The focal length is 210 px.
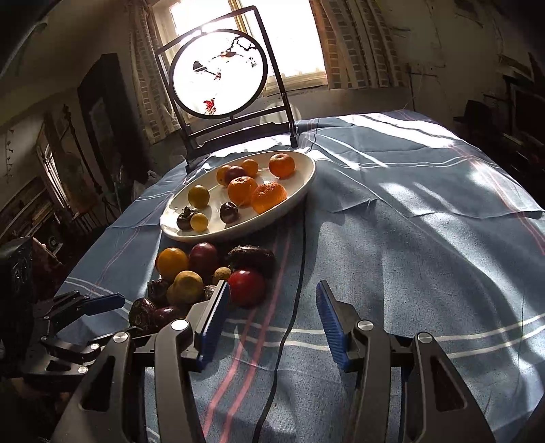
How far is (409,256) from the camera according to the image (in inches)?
6.21

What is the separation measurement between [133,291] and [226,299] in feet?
0.681

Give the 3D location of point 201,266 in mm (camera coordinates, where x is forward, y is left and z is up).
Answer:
(195, 70, -33)

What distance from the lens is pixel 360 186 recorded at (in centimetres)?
24.5

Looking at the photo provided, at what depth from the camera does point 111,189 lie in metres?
1.568

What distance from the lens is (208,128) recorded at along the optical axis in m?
0.584

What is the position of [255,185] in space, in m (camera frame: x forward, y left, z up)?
(0.295, 0.026, 0.067)

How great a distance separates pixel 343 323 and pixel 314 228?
152mm

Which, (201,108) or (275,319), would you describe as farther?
(201,108)

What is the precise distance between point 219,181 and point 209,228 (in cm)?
12.9

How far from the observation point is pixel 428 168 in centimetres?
26.6

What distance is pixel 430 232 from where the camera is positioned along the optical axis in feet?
0.555

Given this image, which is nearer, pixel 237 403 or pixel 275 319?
pixel 237 403

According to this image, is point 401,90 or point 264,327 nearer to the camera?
point 264,327

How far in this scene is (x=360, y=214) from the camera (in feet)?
0.718

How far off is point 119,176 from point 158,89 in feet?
2.833

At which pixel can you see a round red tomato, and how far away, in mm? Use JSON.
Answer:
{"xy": [246, 287], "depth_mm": 163}

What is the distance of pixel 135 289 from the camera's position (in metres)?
0.232

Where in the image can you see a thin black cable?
(296, 306)
